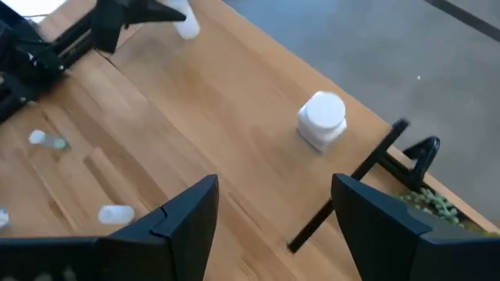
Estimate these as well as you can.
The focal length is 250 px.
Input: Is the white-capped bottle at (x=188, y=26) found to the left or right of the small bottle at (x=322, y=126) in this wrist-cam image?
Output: left
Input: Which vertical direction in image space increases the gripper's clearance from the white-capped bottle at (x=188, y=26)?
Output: down
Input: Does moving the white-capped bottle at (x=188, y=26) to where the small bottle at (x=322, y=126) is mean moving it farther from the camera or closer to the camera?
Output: closer
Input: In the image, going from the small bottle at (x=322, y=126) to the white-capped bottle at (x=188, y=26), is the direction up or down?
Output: up
